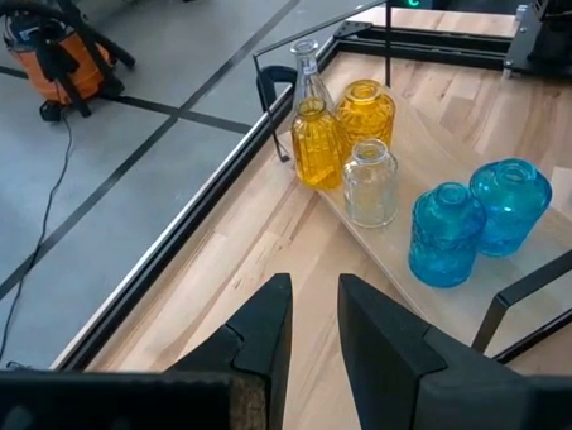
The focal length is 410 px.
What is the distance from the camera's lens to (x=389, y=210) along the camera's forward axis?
463 mm

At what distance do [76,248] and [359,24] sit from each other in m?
1.53

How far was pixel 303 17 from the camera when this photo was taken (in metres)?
2.80

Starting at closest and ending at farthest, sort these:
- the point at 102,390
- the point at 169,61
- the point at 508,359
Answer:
the point at 102,390, the point at 508,359, the point at 169,61

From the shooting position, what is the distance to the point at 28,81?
9.457 ft

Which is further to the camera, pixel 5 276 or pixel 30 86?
pixel 30 86

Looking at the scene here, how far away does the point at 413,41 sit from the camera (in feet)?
2.57

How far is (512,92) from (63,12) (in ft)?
7.57

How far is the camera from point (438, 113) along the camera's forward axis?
0.65 m

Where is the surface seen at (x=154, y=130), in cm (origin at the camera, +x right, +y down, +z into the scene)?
(-71.9, -45.9, 223.5)

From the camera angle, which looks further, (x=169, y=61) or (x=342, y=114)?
(x=169, y=61)

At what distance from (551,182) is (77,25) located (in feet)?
7.97

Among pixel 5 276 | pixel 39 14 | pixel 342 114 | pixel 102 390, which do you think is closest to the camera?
pixel 102 390

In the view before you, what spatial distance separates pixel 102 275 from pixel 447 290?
1.55 meters

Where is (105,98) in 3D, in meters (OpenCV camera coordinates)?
(-1.134, -0.733, 2.554)

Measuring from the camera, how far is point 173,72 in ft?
8.56

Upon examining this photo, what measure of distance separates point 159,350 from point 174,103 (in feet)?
6.99

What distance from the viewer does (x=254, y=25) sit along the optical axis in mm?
2841

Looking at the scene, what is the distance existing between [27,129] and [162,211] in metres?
1.33

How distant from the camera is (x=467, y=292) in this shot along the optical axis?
0.41m

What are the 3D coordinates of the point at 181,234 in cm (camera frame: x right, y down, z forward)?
(-14.5, 2.7, 56.6)

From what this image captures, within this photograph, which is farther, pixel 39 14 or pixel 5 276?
pixel 39 14

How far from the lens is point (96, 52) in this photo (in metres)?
2.33
